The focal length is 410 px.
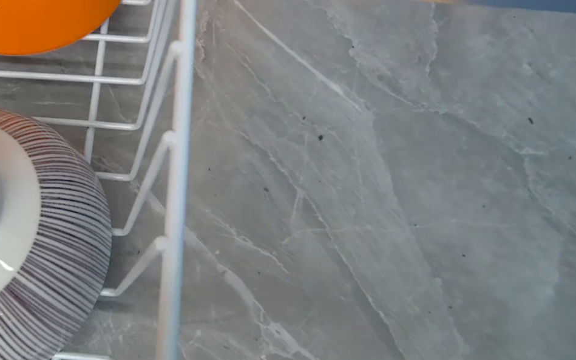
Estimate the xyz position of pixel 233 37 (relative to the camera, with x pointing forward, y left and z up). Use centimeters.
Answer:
(25.4, 3.4, 8.3)

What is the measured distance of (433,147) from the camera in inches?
10.17

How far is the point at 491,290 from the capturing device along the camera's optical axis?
0.775 ft

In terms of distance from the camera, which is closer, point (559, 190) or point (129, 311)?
point (129, 311)

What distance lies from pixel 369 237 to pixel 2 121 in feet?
0.595

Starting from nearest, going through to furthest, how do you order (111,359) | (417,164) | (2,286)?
(2,286) → (111,359) → (417,164)

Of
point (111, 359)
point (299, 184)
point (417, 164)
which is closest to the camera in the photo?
point (111, 359)

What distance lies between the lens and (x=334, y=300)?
214 mm

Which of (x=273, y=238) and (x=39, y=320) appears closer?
(x=39, y=320)

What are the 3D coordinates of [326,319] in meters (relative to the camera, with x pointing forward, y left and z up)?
(0.210, -0.016, -0.062)

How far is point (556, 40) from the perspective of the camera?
30.6 cm

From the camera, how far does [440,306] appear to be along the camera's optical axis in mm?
226

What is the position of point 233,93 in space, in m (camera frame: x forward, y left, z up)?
(0.240, 0.032, 0.048)

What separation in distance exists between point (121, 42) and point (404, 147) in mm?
173

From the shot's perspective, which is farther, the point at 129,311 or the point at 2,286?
the point at 129,311

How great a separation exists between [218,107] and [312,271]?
9.7cm

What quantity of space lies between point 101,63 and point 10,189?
0.413ft

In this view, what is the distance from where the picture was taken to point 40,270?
0.124 m

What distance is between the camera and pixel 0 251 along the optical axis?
0.114m

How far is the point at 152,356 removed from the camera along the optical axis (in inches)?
7.13

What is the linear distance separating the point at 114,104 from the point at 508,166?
21.8 centimetres

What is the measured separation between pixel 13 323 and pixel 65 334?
0.021m

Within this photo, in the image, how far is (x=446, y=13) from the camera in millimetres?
296
